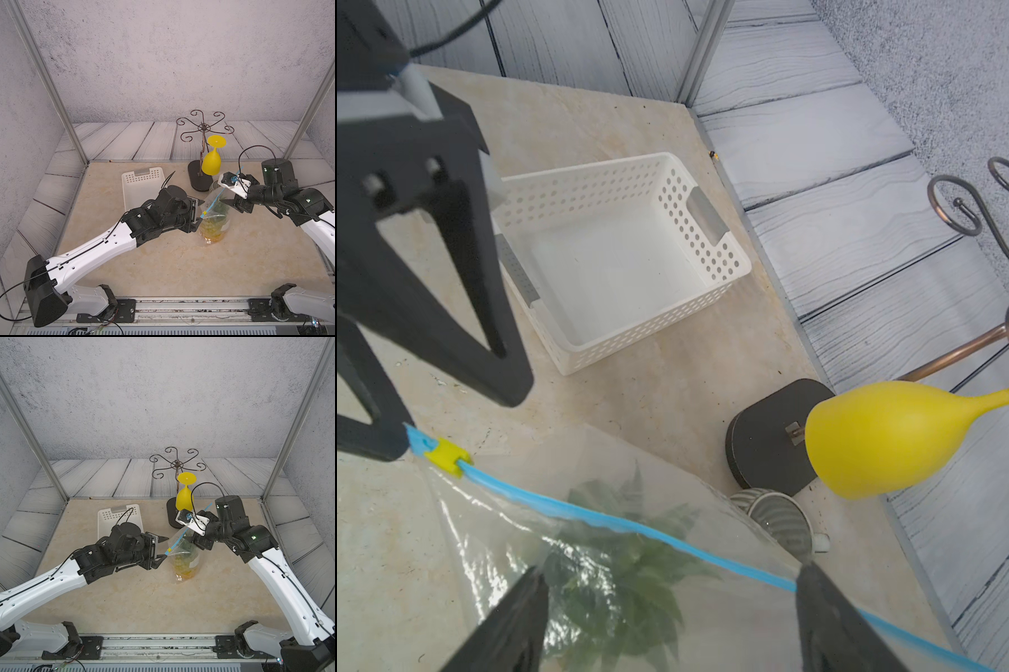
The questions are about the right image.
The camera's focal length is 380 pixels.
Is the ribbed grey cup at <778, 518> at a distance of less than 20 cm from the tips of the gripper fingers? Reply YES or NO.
NO
